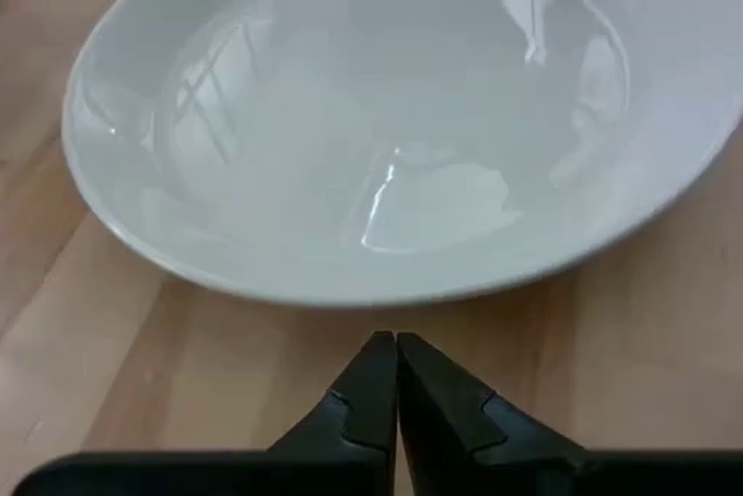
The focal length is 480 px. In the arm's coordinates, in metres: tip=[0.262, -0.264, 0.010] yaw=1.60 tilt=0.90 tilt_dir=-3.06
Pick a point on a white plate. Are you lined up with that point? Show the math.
White plate: at (340, 153)
Spot straight below the gripper: (396, 378)
Gap right in the image ≈ -0.016 m
Gap up in the image ≈ 0.080 m
Image right, in the arm's axes = (cos(yaw), sin(yaw)) = (cos(1.60), sin(1.60)) = (-0.029, 1.000)
Image up, in the arm's axes = (-sin(yaw), cos(yaw)) = (-1.000, -0.029)
Move = gap right * image right + gap up * image up = -0.016 * (-0.029, 1.000) + 0.080 * (-1.000, -0.029) = (-0.080, -0.018) m
Goal = tip + move = (0.262, -0.264) + (-0.080, -0.018) = (0.182, -0.282) m
Length of the move = sqrt((-0.080)^2 + (-0.018)^2) = 0.082 m
Lined up (within 0.02 m)? 0.082 >= 0.02, so no
